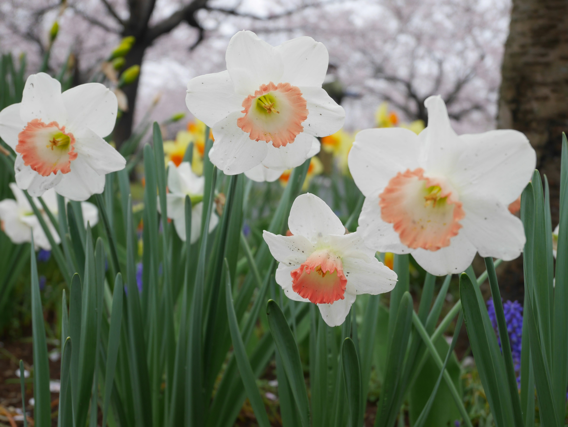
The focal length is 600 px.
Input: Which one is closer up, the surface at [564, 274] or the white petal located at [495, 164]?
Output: The white petal located at [495, 164]
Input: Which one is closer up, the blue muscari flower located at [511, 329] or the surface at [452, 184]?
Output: The surface at [452, 184]
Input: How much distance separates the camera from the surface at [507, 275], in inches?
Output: 24.4 in
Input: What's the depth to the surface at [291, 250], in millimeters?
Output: 315 mm
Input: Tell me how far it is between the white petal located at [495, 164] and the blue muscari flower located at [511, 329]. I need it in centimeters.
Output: 23.8 cm
